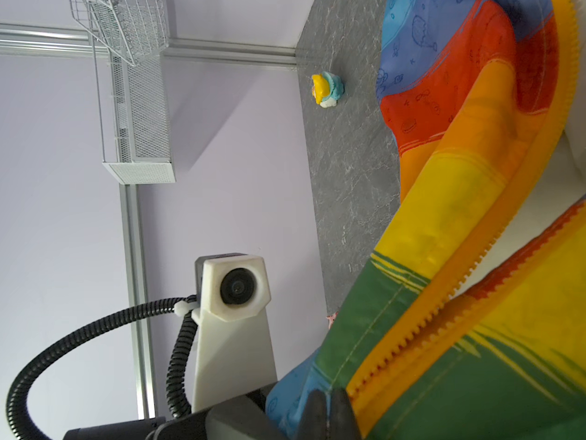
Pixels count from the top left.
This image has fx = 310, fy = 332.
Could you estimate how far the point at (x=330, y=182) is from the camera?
Approx. 0.596 metres
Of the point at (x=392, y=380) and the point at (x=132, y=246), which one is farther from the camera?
The point at (x=132, y=246)
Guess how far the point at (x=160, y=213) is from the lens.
Approx. 0.696 metres
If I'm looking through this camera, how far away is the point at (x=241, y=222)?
Approx. 0.720 metres
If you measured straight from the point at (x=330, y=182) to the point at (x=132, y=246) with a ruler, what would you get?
Approx. 0.414 metres
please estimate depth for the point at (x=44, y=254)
Approx. 0.639 metres
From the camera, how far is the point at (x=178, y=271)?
Approx. 0.687 metres
